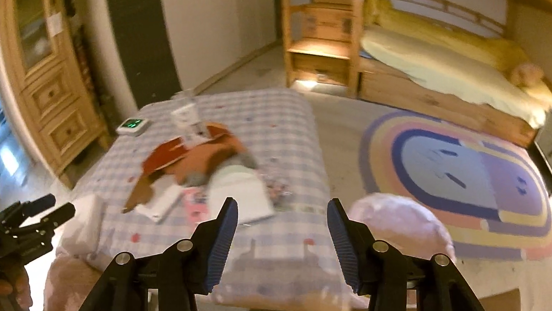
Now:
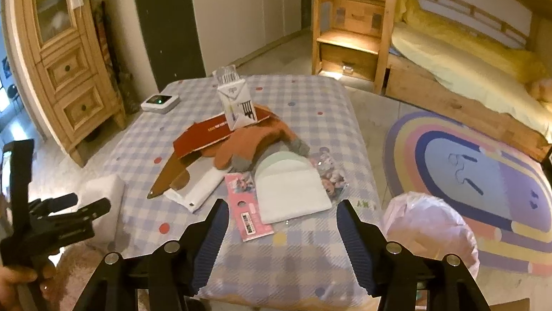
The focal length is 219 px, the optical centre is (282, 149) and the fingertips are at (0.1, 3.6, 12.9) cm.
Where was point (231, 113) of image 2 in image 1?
[185, 134]
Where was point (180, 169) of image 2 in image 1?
[147, 186]
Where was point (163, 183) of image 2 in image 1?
[134, 199]
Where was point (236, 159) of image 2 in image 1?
[191, 175]
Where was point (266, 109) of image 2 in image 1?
[222, 127]
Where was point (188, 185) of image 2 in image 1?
[153, 200]
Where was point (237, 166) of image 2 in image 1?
[193, 181]
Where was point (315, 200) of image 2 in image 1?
[259, 208]
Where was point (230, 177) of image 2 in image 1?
[188, 191]
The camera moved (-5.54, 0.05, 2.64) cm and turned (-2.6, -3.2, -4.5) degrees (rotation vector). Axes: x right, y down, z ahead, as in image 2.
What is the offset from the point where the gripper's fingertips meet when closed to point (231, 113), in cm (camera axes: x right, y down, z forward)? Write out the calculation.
Match in image 1: (185, 134)
Lens distortion: too large to triangulate
Estimated depth ≈ 27.7 cm
Right of the camera ≈ -6.6 cm
Down from the camera ≈ -4.7 cm
Offset = (right, down, depth) - fingertips = (-6.6, -4.7, 27.7) - (0.1, 3.6, 12.9) = (-6.7, -8.3, 14.8) cm
Between the fingers? no
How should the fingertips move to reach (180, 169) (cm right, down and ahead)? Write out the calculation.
Match in image 1: (147, 186)
Lens distortion: too large to triangulate
Estimated depth ≈ 27.8 cm
Right of the camera ≈ -14.1 cm
Down from the camera ≈ 2.7 cm
Offset = (right, down, depth) - fingertips = (-14.1, 2.7, 27.8) - (0.1, 3.6, 12.9) = (-14.2, -0.9, 14.9) cm
Between the fingers? no
